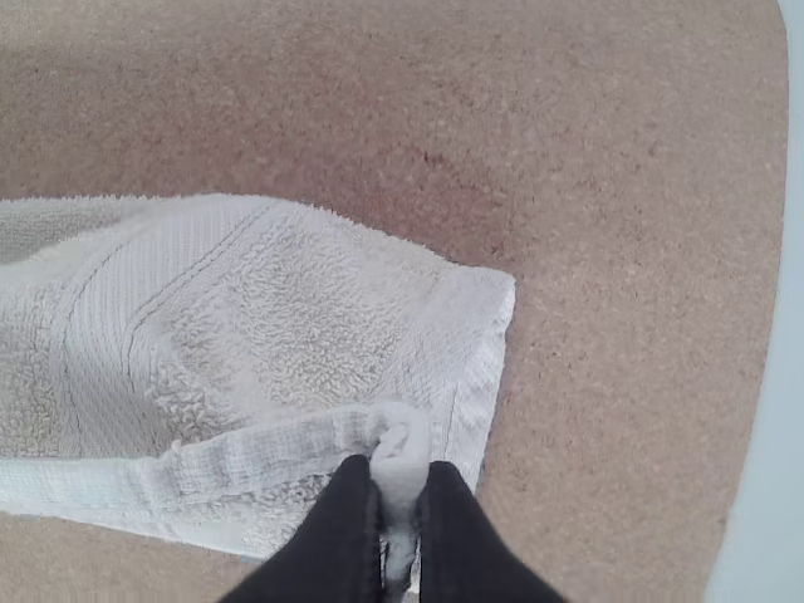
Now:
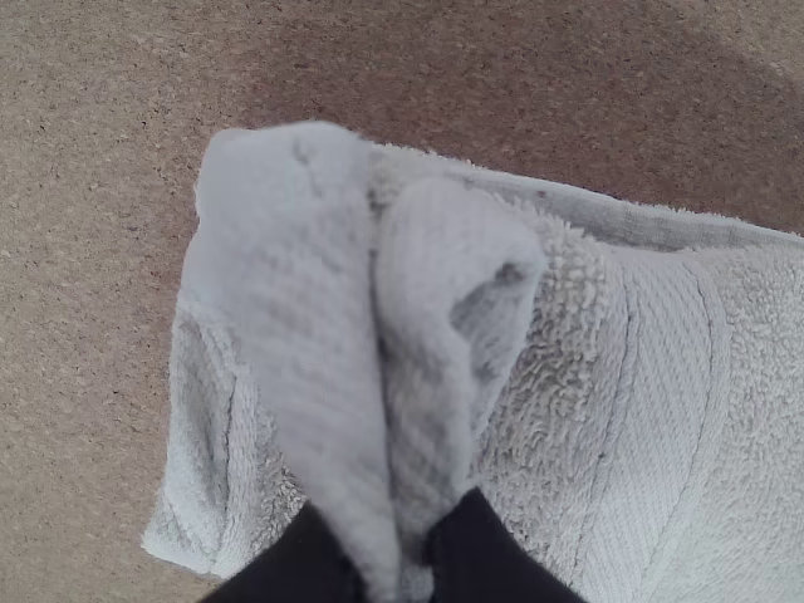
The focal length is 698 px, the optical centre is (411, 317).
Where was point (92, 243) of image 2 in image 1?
out of view
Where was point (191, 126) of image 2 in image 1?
out of view
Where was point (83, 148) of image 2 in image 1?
out of view
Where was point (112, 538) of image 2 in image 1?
out of view
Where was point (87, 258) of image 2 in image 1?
out of view
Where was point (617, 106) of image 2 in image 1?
[87, 146]
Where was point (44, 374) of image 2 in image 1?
out of view
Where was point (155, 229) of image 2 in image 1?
out of view
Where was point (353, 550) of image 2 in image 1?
on the gripper
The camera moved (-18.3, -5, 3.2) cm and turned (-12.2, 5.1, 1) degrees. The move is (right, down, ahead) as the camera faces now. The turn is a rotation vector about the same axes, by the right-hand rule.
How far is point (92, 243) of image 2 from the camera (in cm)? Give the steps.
Same point in image 1: out of view, so can't triangulate
Estimated depth: about 14.6 cm
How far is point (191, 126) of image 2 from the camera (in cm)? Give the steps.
Same point in image 1: out of view, so can't triangulate
Estimated depth: about 14.3 cm
